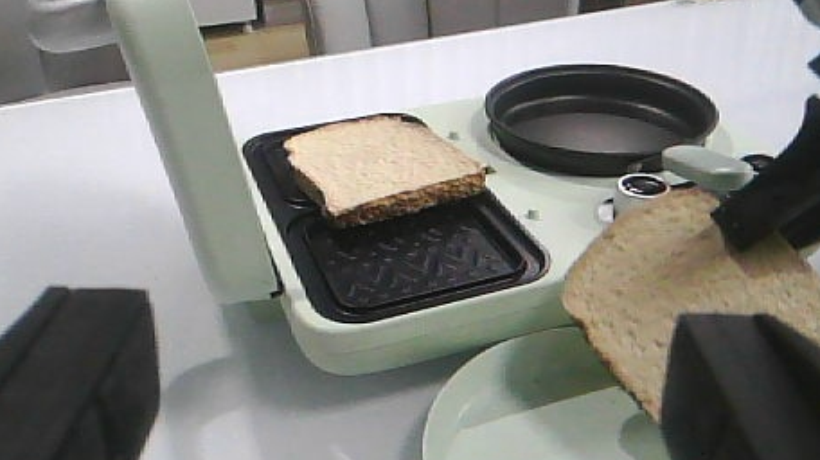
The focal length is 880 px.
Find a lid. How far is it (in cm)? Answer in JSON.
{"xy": [151, 15], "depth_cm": 35.2}
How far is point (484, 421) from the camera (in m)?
0.457
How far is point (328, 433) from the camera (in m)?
0.460
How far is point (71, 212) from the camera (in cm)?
67.7
